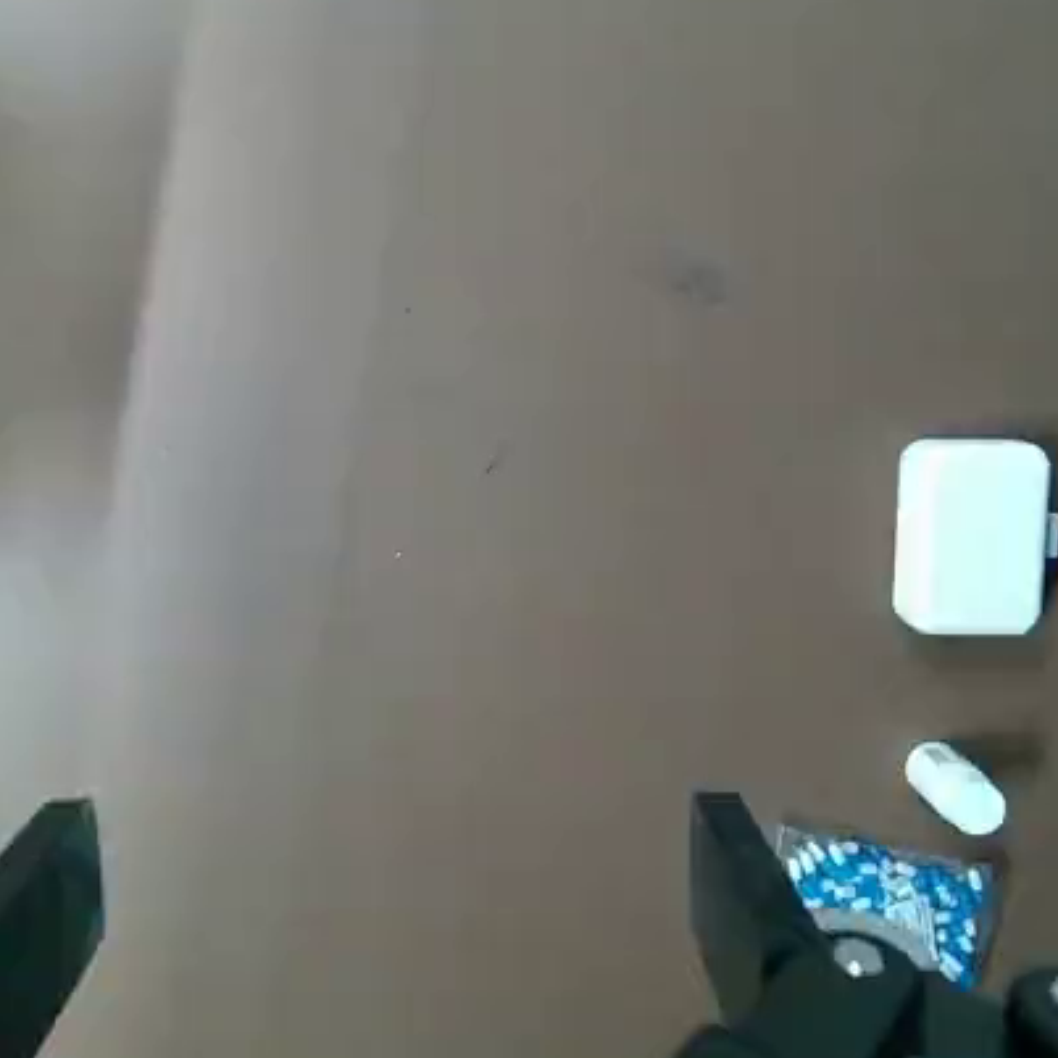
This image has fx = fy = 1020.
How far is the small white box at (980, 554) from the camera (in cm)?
56.3
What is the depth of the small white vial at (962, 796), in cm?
53.6
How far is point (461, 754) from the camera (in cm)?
60.1
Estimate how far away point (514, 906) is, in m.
0.610
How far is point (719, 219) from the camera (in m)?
0.572
